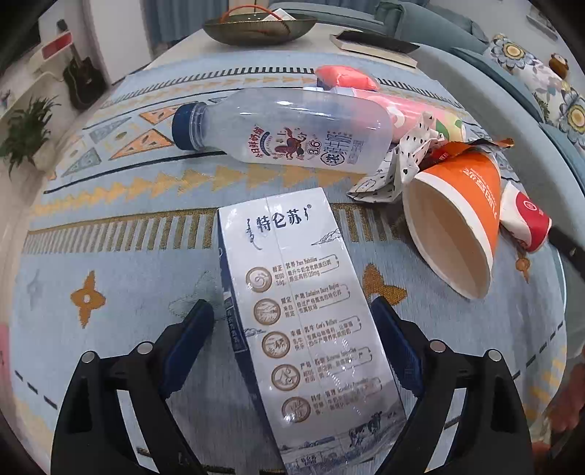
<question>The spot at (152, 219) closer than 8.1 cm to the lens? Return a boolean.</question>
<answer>False</answer>
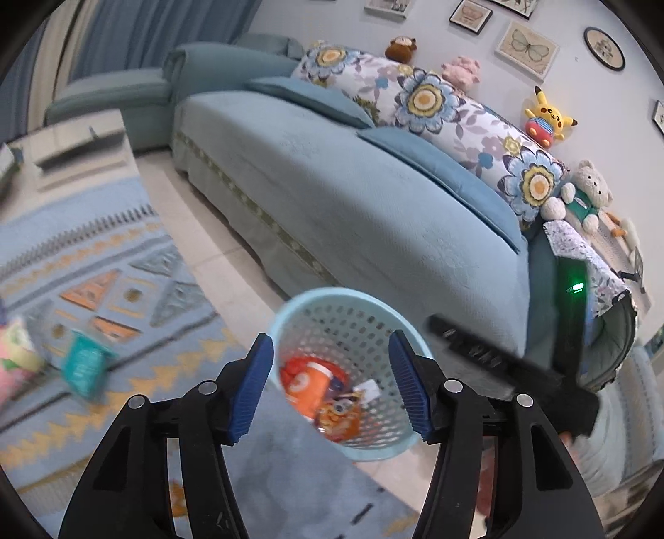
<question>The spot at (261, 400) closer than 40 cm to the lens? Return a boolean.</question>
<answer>True</answer>
